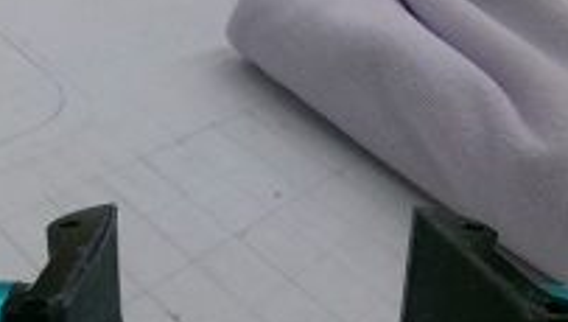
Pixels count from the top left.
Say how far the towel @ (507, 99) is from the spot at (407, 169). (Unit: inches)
1.7 inches
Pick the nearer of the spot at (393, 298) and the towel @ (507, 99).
The spot at (393, 298)
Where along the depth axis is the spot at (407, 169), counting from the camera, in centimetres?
24.5 centimetres
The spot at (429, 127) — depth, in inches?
9.2 inches
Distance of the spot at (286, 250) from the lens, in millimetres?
201 millimetres
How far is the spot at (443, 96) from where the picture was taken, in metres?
0.232 metres
